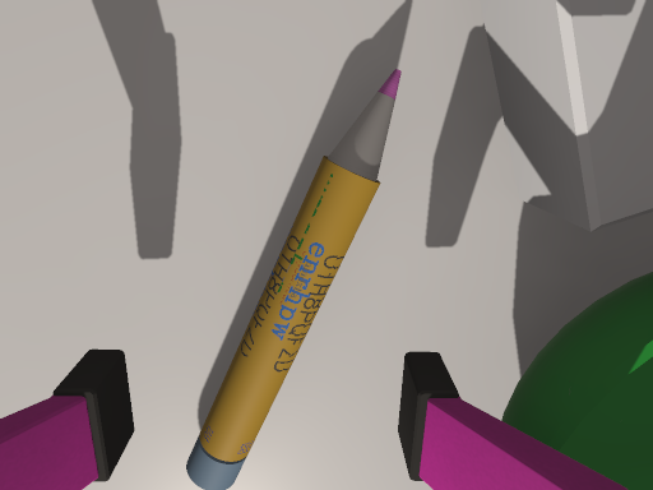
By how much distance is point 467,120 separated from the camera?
0.381 feet

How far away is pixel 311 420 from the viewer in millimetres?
141

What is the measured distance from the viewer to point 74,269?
122 mm

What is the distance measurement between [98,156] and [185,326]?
0.165ft

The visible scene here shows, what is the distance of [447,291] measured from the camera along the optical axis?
0.428 feet

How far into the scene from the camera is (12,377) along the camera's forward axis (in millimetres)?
131

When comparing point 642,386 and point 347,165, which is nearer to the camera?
point 347,165

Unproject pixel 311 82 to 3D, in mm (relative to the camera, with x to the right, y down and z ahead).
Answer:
(-4, -39, 111)

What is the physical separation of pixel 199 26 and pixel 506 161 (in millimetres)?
83

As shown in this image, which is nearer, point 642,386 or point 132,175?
point 132,175

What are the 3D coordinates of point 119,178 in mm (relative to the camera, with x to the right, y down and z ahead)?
(-52, -17, 116)

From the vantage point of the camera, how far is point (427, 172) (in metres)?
0.120

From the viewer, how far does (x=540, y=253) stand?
128 mm

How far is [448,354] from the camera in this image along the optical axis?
0.137 meters

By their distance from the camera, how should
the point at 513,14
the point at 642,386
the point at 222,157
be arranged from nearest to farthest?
1. the point at 513,14
2. the point at 222,157
3. the point at 642,386

